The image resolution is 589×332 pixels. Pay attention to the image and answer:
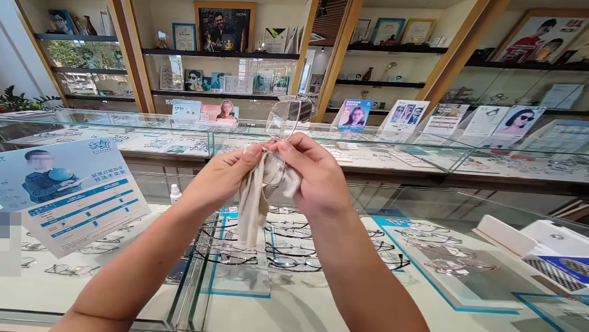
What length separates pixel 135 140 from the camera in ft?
4.612

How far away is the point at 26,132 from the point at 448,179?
4392 millimetres

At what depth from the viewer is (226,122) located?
153.4 centimetres

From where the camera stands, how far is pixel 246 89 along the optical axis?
2.169 metres

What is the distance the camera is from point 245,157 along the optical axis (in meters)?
0.215

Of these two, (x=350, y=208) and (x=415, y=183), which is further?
(x=415, y=183)

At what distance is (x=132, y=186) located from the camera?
1.262 ft

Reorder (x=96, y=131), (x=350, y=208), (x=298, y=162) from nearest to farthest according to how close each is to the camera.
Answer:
(x=298, y=162)
(x=350, y=208)
(x=96, y=131)

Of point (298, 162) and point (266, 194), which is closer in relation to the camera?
point (298, 162)

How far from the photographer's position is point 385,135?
2030mm

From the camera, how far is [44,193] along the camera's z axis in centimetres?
23.1

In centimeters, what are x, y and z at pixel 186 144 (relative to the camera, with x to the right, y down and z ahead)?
(-92.6, -25.6, 147.1)

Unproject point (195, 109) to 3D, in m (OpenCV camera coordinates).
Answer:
(-0.838, -0.652, 1.490)

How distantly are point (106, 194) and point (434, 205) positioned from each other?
2.632m

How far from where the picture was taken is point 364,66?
2409mm

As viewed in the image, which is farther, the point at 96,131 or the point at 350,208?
the point at 96,131

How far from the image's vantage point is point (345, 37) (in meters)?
1.870

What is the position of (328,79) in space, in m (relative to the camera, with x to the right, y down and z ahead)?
(0.312, -1.156, 2.142)

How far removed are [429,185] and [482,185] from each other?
555mm

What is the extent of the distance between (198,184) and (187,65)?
2.620 meters

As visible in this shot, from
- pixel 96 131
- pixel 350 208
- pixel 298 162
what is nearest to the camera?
pixel 298 162

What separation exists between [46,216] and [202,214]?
13.90 inches

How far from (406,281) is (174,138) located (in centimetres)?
190.5
